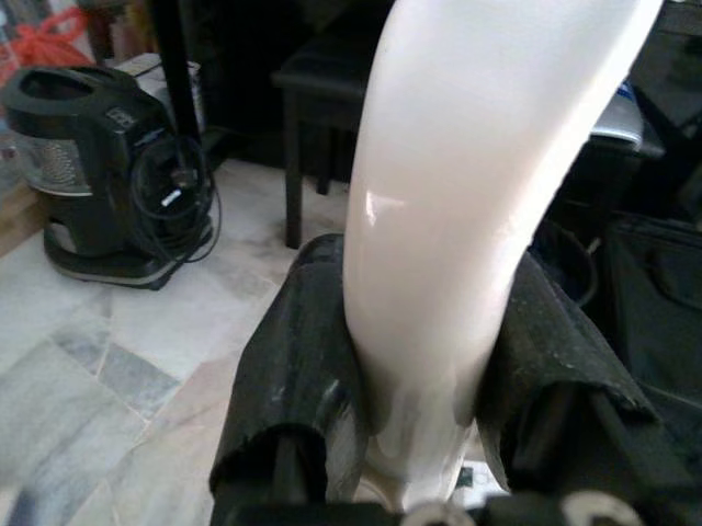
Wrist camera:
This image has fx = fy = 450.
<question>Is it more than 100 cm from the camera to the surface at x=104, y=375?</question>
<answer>nope</answer>
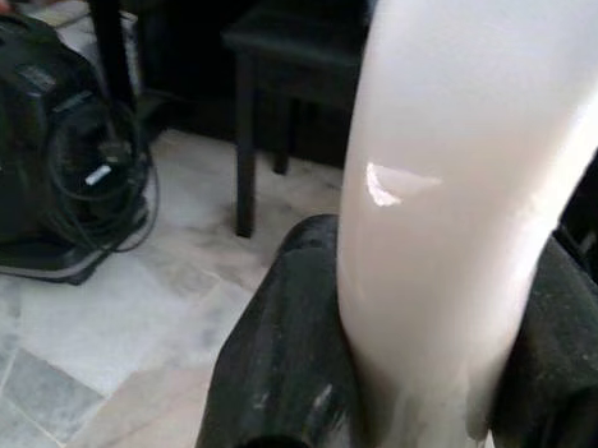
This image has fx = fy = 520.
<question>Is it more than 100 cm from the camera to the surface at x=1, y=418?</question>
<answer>nope</answer>
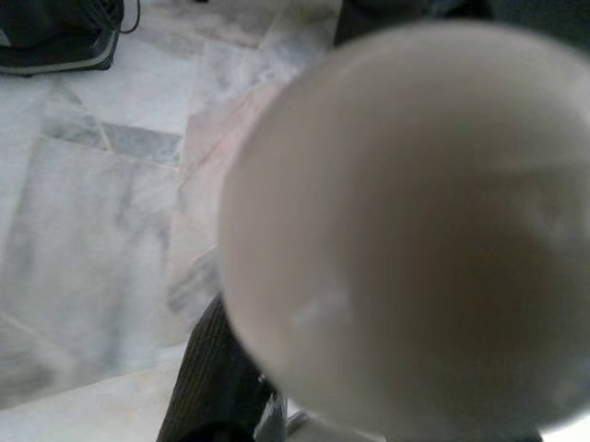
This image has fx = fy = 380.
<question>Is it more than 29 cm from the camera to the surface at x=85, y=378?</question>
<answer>yep</answer>
